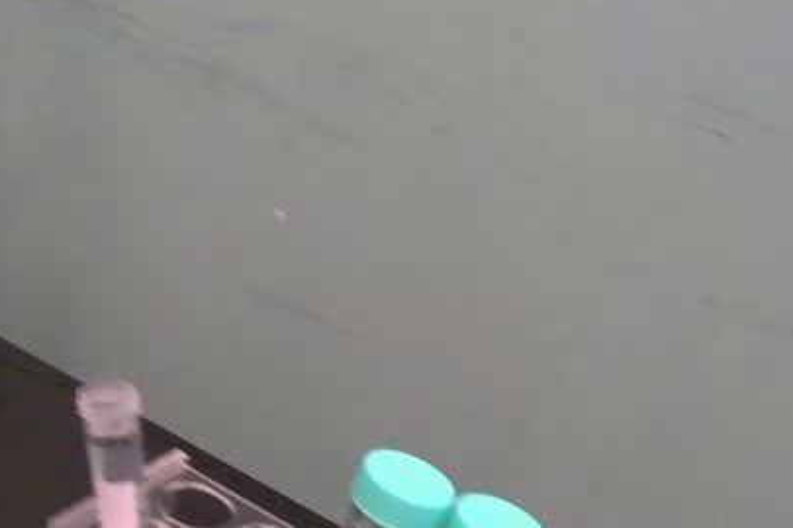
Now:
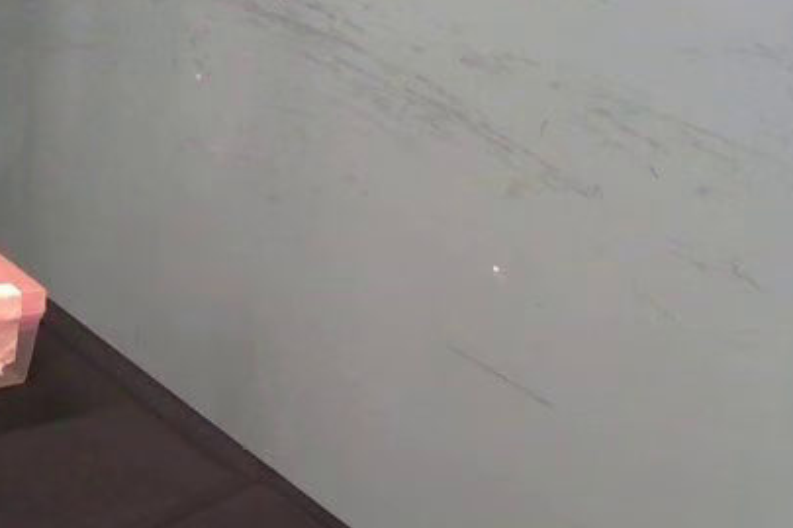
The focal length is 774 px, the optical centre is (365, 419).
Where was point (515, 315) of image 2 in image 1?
[299, 253]
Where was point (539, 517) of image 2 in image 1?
[342, 431]
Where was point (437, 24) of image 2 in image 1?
out of view
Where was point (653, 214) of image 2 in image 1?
[400, 153]
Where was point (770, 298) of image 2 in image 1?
[499, 217]
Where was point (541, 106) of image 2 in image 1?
[298, 65]
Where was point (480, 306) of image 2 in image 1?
[268, 247]
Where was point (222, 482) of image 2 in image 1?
[20, 386]
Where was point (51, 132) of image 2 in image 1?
out of view
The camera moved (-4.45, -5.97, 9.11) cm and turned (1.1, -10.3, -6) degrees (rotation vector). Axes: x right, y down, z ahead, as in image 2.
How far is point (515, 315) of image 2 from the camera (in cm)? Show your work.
Same point in image 1: (299, 253)
Lens distortion: small
Corrected for the turn = (299, 253) rotated by (-1.1, 10.3, 6) degrees = (455, 269)
Shift in x = 455 − 515 = -60 px
Pixels from centre = 455 − 365 = 90 px
Depth = (focal length × move right − pixels from centre × move ahead) / shift = (774 × (-4.45) − 90 × 9.11) / (-60) = (-3444.3 − 819.9) / (-60) = -4264.2 / (-60) = 71.1 cm
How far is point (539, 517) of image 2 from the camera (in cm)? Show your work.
Same point in image 1: (342, 431)
Lens distortion: small
Corrected for the turn = (342, 431) rotated by (-1.1, 10.3, 6) degrees = (480, 451)
Shift in y = 451 − 517 = -66 px
Pixels from centre = 451 − 419 = 32 px
Depth = (focal length × move down − pixels from centre × move ahead) / shift = (774 × (-5.97) − 32 × 9.11) / (-66) = (-4620.78 − 291.52) / (-66) = -4912.3 / (-66) = 74.4 cm
